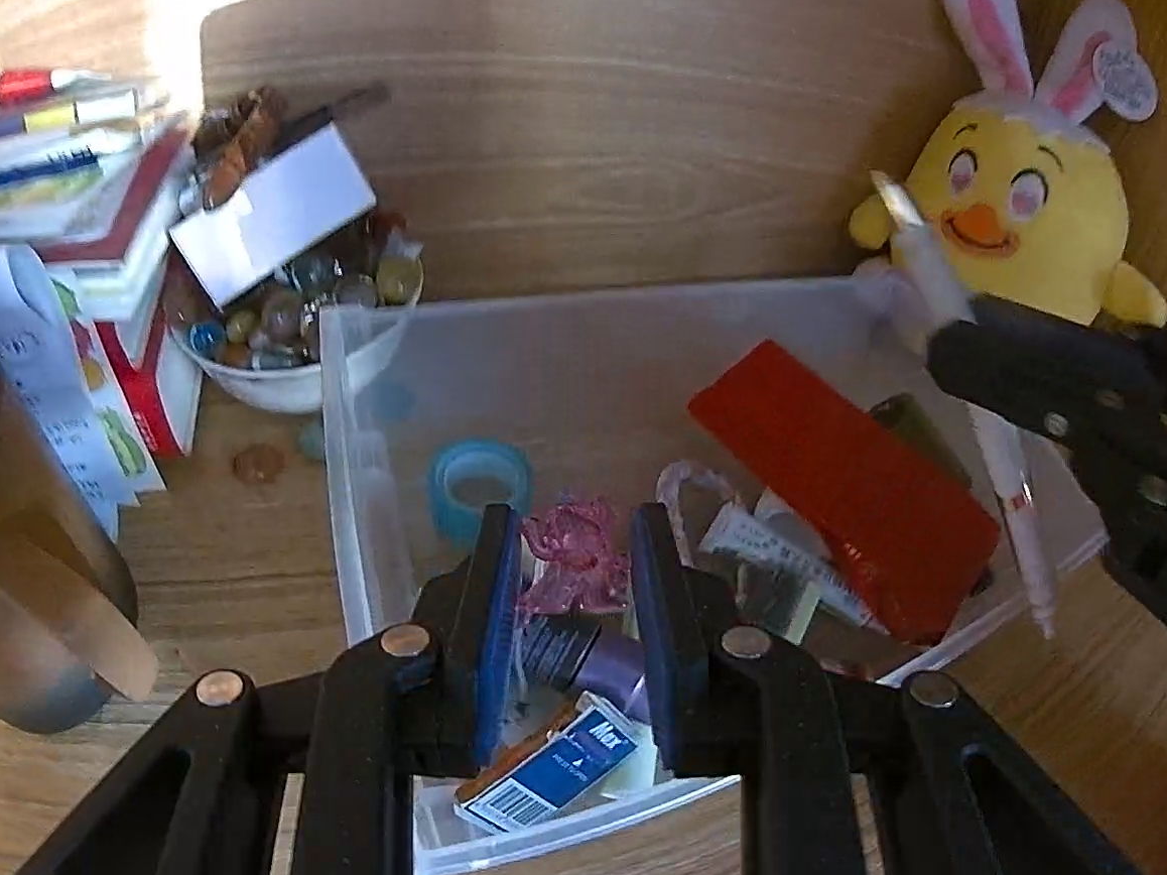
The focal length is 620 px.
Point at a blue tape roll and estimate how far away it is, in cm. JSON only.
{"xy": [481, 486], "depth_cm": 21.8}
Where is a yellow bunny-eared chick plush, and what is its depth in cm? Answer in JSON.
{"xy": [1023, 212], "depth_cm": 25.6}
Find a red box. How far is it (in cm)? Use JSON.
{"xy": [847, 484], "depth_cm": 19.7}
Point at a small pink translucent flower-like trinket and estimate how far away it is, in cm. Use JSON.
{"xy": [576, 556], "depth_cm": 12.3}
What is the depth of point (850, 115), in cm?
32.6
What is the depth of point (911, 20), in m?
0.287
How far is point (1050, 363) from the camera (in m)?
0.104
